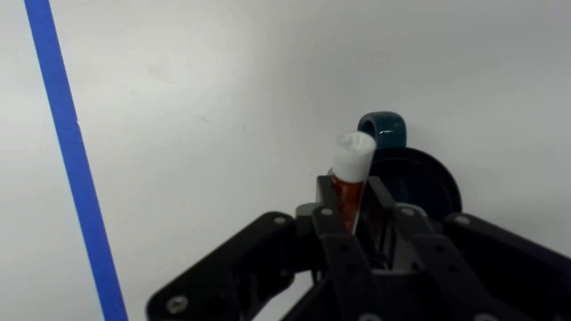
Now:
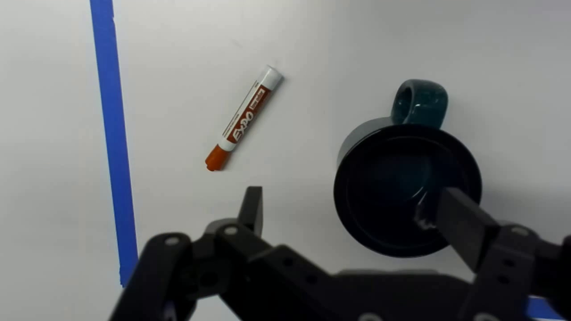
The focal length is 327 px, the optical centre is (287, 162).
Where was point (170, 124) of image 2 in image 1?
[151, 210]
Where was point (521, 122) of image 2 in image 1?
[466, 130]
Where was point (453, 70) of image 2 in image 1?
[397, 100]
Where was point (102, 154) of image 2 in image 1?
[82, 259]
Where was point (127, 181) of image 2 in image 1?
[113, 281]
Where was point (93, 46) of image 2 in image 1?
[59, 152]
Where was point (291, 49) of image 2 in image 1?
[254, 113]
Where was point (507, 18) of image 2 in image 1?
[426, 51]
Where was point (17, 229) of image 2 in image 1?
out of view
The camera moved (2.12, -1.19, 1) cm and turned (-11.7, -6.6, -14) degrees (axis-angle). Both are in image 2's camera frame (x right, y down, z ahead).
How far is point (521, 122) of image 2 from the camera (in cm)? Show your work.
Same point in image 1: (466, 130)
Lens distortion: small
Corrected for the turn = (466, 130) rotated by (11.7, 6.6, 14) degrees = (536, 111)
Disparity in x = 536 - 521 = 15 px
Pixels from centre = 536 - 287 = 249 px
Depth = (focal length * move right - pixels from centre * move ahead) / disparity = (327 * 2.12 - 249 * 1) / 15 = (693.24 - 249) / 15 = 444.24 / 15 = 29.6 cm
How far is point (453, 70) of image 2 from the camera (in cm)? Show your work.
Same point in image 1: (397, 100)
Lens distortion: small
Corrected for the turn = (397, 100) rotated by (11.7, 6.6, 14) degrees = (470, 60)
Disparity in x = 470 - 453 = 17 px
Pixels from centre = 470 - 287 = 183 px
Depth = (focal length * move right - pixels from centre * move ahead) / disparity = (327 * 2.12 - 183 * 1) / 17 = (693.24 - 183) / 17 = 510.24 / 17 = 30.0 cm
